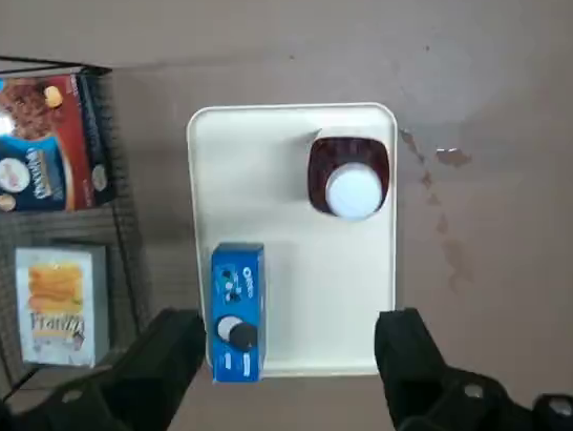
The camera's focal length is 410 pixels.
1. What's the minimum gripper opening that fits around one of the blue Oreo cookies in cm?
6.5 cm.
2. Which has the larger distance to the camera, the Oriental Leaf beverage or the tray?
The tray.
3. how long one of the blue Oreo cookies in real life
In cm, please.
18.1 cm.
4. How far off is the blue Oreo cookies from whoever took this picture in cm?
51.2 cm.
